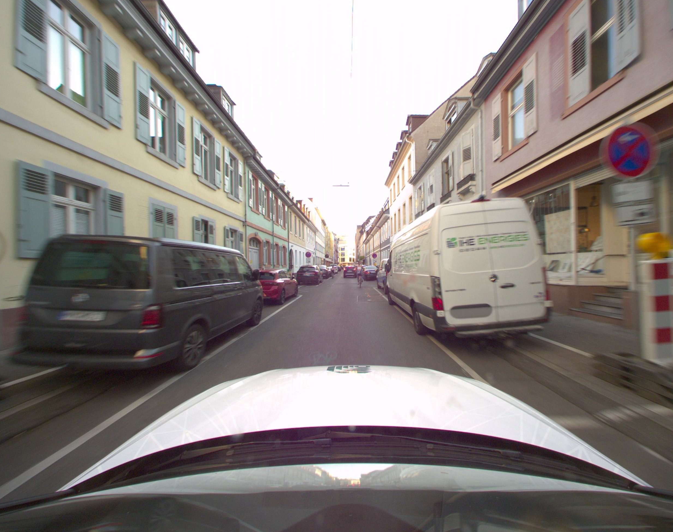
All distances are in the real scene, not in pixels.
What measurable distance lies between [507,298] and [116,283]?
18.7 feet

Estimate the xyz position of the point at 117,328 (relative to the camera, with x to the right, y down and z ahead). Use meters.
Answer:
(-2.73, 0.77, 3.42)

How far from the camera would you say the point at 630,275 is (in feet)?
16.7

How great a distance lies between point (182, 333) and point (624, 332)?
25.1ft

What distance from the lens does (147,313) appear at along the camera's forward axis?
3423mm

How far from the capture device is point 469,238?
4369 millimetres

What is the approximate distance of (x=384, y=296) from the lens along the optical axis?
12.9 metres

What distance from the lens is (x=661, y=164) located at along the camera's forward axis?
16.7ft

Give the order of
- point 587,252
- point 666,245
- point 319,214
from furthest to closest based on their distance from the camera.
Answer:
point 319,214
point 587,252
point 666,245

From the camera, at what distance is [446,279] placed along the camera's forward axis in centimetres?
438

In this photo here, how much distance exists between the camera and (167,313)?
3620 mm

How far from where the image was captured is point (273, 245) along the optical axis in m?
21.5

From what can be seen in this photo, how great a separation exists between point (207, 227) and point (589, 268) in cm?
1361

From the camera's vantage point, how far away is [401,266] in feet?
23.4

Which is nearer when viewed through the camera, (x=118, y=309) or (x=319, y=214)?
(x=118, y=309)

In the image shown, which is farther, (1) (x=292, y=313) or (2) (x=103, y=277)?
(1) (x=292, y=313)

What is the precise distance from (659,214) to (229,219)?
14.9 meters

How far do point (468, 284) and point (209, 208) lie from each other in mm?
11231

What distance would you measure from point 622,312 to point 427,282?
4.16m

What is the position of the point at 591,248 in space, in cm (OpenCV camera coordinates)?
(685, -48, 681)

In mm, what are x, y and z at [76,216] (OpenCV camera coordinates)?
(-5990, -1139, 6345)

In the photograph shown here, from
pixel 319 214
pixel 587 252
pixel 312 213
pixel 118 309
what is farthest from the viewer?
pixel 319 214

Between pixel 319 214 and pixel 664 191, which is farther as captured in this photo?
pixel 319 214
